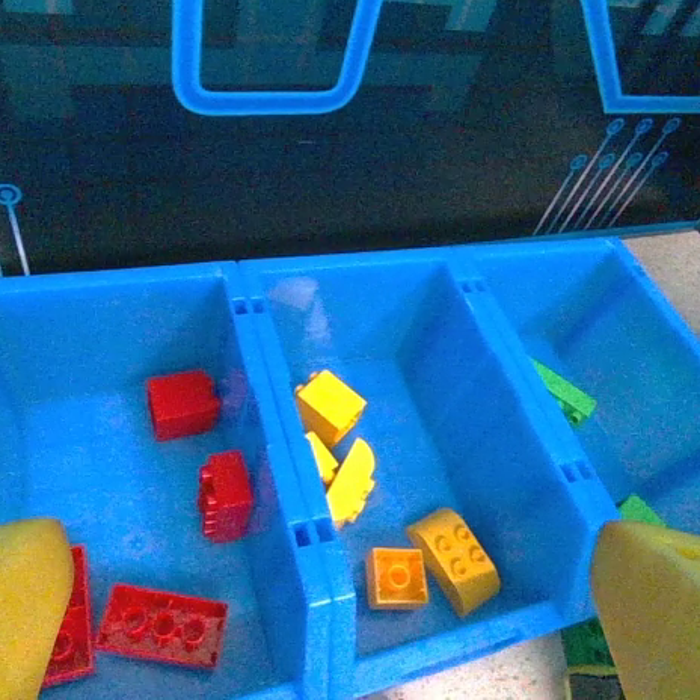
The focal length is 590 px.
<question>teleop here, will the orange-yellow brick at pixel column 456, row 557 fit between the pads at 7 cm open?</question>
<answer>yes</answer>
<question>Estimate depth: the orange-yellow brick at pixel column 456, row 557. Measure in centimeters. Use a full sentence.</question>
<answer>The z-distance from the camera to the orange-yellow brick at pixel column 456, row 557 is 36.3 cm.</answer>
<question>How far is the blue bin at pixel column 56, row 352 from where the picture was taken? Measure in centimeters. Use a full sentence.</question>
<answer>The depth of the blue bin at pixel column 56, row 352 is 36.0 cm.</answer>
